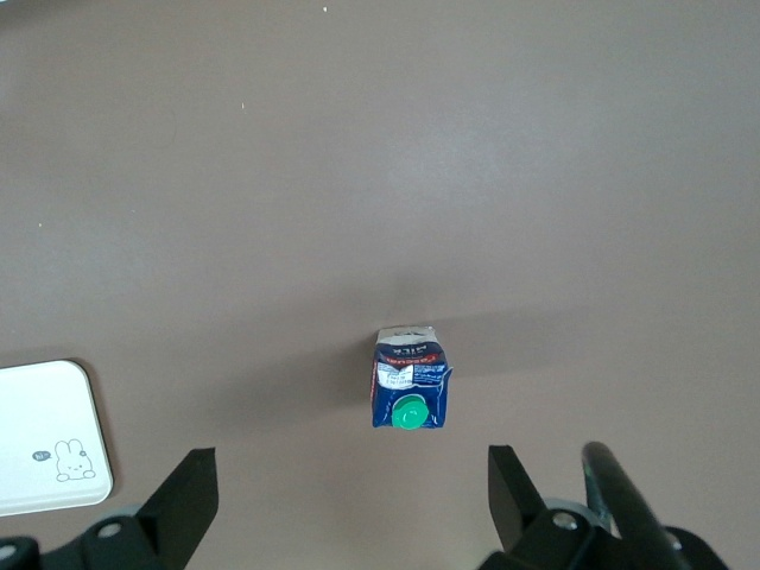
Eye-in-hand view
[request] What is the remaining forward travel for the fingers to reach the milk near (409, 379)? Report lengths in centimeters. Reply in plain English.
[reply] The axial distance from the jaws to the milk near (409, 379) is 25 centimetres.
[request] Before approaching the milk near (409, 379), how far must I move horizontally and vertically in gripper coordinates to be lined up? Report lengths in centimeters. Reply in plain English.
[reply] Aligning the claw with the milk near (409, 379) in the tool frame takes 4 centimetres to the right and 5 centimetres down.
